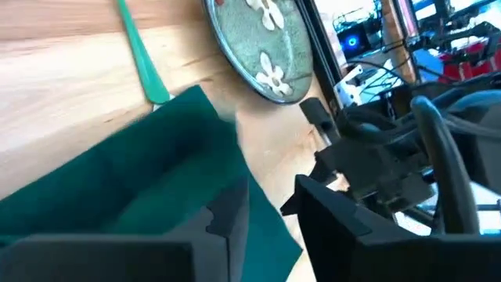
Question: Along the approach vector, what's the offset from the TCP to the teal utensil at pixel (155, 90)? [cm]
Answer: 13.0 cm

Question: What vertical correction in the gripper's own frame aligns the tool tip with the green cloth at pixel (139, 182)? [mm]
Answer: Down by 41 mm

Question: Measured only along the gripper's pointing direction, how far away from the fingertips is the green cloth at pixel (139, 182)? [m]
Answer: 0.080 m

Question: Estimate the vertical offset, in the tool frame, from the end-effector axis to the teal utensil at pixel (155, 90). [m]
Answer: Up by 0.023 m

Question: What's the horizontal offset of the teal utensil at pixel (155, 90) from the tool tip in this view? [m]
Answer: Left by 0.097 m

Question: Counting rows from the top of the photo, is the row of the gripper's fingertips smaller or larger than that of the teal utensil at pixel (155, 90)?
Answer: Larger

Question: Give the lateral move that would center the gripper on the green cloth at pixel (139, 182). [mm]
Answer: Left by 99 mm

